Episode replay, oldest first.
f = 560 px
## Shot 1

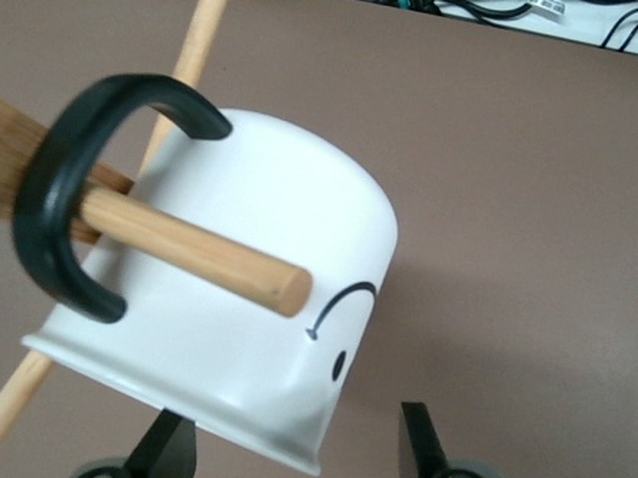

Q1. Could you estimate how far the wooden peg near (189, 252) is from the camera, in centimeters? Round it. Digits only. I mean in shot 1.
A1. 11

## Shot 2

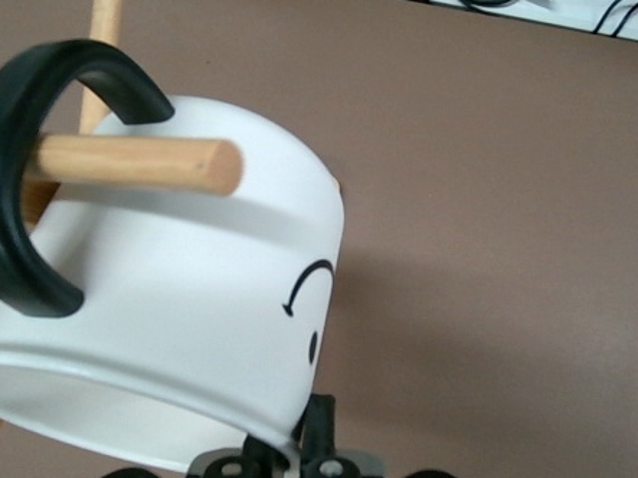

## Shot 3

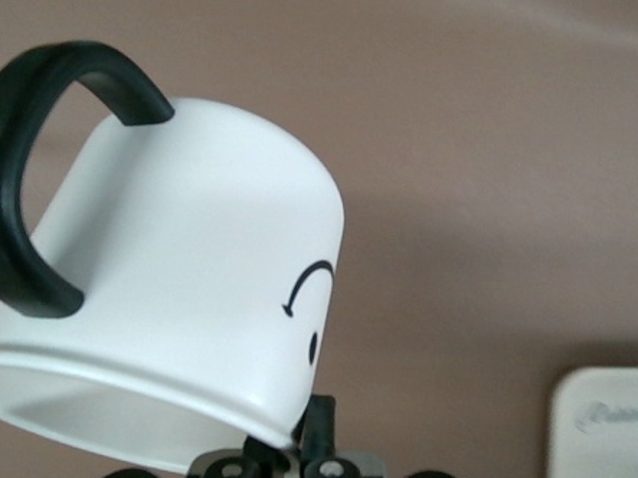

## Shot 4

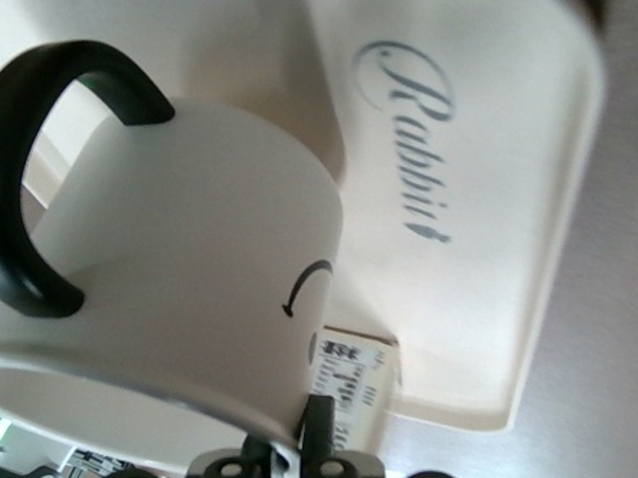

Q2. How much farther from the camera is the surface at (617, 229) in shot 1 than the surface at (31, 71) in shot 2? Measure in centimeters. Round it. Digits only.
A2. 33

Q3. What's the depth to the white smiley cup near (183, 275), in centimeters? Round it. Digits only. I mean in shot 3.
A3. 13

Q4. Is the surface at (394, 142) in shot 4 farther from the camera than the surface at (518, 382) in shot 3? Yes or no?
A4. no

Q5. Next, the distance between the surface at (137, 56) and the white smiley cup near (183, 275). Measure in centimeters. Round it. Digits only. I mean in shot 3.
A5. 37

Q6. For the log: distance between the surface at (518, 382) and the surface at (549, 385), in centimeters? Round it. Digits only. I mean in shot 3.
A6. 3

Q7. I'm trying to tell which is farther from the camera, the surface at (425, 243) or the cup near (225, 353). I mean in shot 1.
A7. surface at (425, 243)

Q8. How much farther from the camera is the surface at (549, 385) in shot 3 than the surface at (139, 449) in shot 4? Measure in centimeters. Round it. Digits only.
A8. 31

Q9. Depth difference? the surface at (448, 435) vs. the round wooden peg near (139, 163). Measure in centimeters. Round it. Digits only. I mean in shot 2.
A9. 31

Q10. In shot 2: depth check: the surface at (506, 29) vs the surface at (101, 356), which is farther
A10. surface at (506, 29)

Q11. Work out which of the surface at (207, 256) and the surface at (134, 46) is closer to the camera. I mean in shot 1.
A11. surface at (207, 256)

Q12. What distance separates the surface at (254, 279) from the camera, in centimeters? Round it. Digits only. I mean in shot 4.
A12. 14

